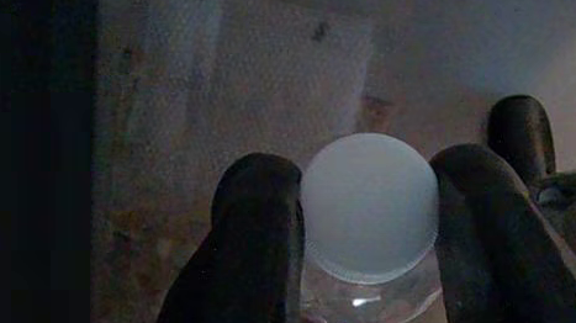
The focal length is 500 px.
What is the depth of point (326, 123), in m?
0.65
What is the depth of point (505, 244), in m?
0.07
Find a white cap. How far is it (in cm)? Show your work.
Position in the image: (369, 206)
Opposite edges: (369, 133), (369, 282)
Span in the image = 282 - 133 = 149 px
Actual span ~ 2.9 cm
Depth = focal length * actual span / span in the image = 500 * 2.9 / 149 = 9.7 cm
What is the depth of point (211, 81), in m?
0.68
